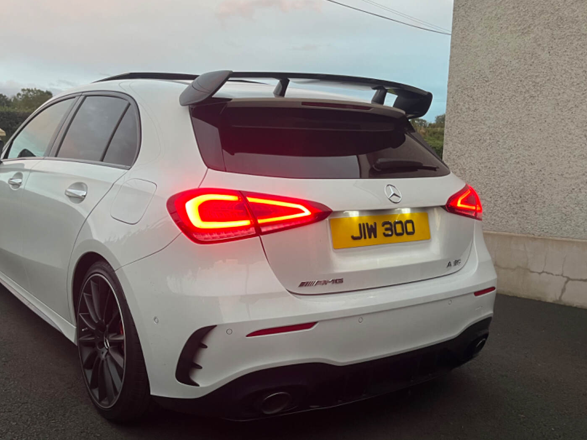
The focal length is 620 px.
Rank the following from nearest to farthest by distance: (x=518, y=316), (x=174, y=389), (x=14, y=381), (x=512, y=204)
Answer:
(x=174, y=389) → (x=14, y=381) → (x=518, y=316) → (x=512, y=204)

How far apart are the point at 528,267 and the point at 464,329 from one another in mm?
3062

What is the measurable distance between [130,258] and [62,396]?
1136mm

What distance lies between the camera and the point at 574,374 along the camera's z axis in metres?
3.86

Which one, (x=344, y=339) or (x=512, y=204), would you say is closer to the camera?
(x=344, y=339)

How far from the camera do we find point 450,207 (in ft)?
9.57

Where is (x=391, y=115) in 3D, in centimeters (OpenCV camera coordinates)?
(48, -51, 305)

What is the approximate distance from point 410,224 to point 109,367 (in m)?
1.55

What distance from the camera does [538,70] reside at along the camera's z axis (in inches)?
235

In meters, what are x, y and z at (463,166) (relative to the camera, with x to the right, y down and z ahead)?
(1.79, -0.56, 6.59)

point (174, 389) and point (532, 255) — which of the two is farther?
point (532, 255)

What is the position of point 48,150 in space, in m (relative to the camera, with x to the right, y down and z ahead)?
(-1.56, -0.44, 3.87)

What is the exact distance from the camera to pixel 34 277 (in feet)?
12.3

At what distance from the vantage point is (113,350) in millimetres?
2822

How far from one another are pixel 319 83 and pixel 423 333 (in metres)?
1.26

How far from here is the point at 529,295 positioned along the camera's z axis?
5671 millimetres

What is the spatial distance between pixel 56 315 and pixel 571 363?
3.25 m

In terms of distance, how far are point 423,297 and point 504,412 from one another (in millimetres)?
1006

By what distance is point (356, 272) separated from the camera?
253cm

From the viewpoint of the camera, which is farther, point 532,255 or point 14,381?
point 532,255

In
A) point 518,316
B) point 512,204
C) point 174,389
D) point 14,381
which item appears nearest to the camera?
point 174,389

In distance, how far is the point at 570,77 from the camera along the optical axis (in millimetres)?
5748

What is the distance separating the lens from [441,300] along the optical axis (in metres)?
2.75
